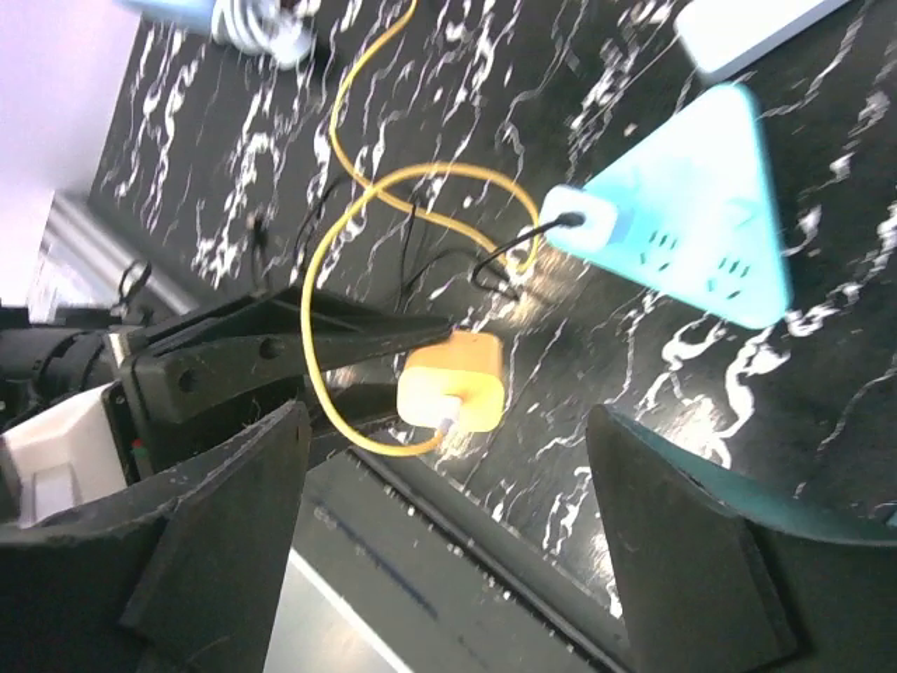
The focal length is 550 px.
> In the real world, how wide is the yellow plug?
Just about 4.2 centimetres.
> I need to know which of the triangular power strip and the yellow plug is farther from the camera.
That's the triangular power strip.
